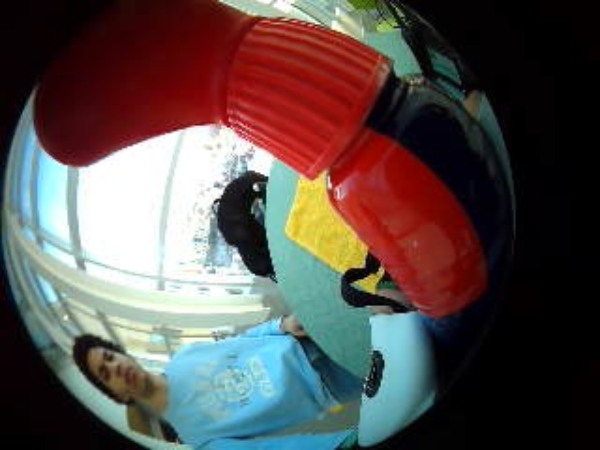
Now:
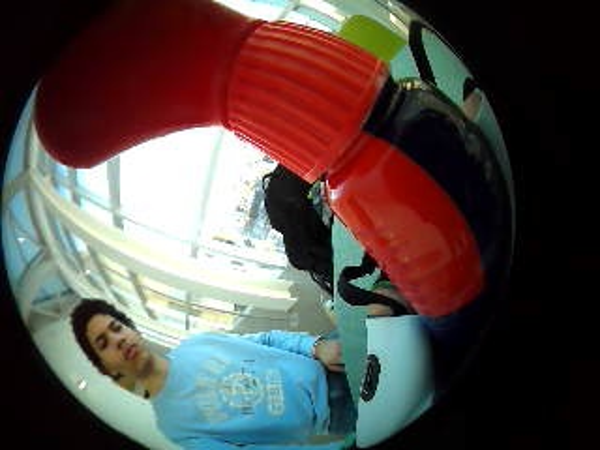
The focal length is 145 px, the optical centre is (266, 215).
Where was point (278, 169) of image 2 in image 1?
[227, 193]
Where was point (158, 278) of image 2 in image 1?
[130, 315]
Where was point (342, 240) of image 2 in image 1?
[272, 234]
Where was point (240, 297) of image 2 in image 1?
[215, 318]
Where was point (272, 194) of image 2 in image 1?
[227, 215]
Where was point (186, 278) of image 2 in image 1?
[158, 310]
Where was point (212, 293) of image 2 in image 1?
[187, 320]
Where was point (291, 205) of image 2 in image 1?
[239, 220]
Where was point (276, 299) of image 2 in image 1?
[251, 313]
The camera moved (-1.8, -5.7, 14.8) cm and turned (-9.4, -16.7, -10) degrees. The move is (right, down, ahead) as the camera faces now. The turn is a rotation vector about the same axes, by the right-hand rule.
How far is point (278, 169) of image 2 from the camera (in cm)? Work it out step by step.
Match in image 1: (227, 193)
Lens distortion: small
With the camera's turn undone = (227, 193) rotated by (9.4, 16.7, 10) degrees = (276, 166)
Parallax in y = 166 - 169 = -3 px, too small to triangulate
Estimated depth ~ 60.6 cm
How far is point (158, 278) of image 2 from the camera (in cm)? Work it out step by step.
Match in image 1: (130, 315)
Lens distortion: too large to triangulate
Estimated depth ~ 107.1 cm
